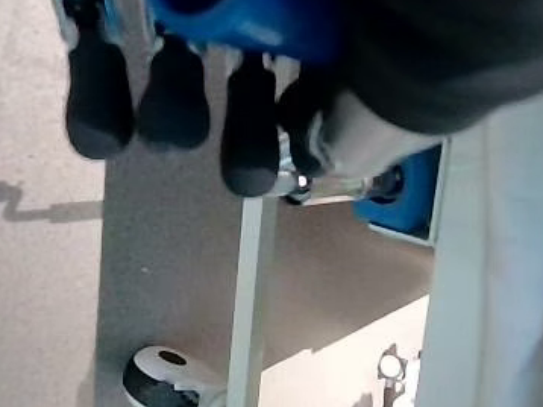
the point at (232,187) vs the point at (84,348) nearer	The point at (232,187).
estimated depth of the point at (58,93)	53 cm.
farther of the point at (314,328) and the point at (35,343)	The point at (314,328).
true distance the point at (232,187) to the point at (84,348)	56 cm.
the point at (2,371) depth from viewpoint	53 cm.
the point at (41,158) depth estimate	53 cm.
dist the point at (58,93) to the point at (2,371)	33 cm.
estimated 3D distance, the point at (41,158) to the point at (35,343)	22 cm.
